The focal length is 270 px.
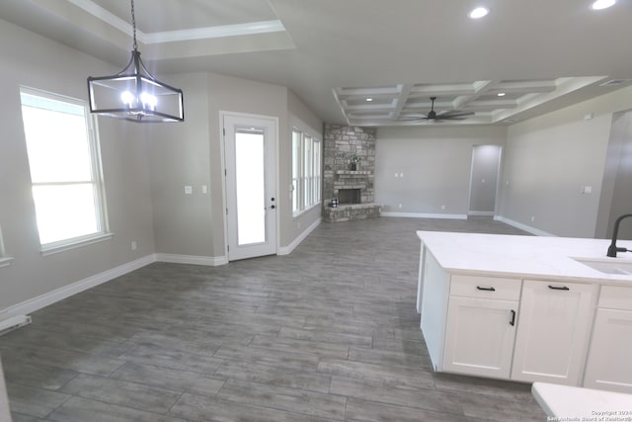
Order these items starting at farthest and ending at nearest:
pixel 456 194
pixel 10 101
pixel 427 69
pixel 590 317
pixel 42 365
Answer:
pixel 456 194 > pixel 427 69 > pixel 10 101 > pixel 42 365 > pixel 590 317

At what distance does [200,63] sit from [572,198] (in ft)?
22.4

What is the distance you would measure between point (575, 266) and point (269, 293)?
2.80m

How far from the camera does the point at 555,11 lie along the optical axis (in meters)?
2.29

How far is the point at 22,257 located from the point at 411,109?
23.0ft

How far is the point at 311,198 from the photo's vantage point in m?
6.79

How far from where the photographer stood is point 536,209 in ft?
20.8

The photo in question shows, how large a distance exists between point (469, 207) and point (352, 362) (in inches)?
338

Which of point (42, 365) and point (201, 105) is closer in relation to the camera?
point (42, 365)

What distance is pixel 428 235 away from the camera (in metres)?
2.62

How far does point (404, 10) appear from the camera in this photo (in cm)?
230

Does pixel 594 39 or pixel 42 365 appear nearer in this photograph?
pixel 42 365

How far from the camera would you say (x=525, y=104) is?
18.9 ft

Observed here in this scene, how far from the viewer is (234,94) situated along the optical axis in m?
4.02

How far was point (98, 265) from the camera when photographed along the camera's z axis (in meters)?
3.51

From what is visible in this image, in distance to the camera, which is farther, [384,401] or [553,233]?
[553,233]

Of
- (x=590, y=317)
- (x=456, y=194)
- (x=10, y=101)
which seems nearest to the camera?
(x=590, y=317)

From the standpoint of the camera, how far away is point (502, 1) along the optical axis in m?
2.17

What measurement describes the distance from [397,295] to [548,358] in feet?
5.18

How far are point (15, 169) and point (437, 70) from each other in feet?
15.9

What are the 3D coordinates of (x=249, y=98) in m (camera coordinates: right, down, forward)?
(-1.01, -1.71, 4.15)

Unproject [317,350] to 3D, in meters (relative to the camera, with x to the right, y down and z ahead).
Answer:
(0.01, 1.16, 2.28)

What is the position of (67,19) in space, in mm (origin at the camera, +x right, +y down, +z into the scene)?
(-2329, -1796, 2566)
